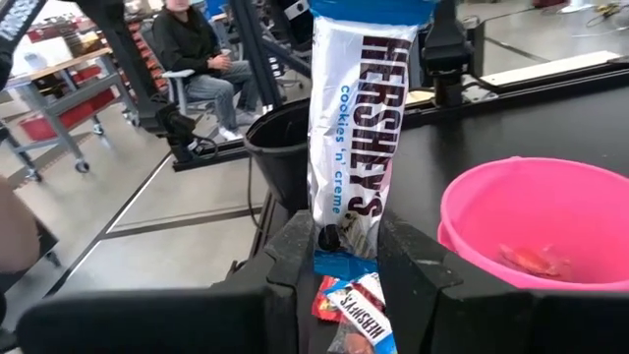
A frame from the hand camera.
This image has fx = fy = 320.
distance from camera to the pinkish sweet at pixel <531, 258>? Around 31 cm.
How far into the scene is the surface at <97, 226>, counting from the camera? Its depth is about 230 cm.
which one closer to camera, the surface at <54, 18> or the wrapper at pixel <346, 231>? It's the wrapper at pixel <346, 231>.
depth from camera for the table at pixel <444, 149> The depth is 56 cm.
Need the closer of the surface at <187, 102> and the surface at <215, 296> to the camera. The surface at <215, 296>.
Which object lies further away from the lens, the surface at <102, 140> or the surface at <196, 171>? That would be the surface at <102, 140>.
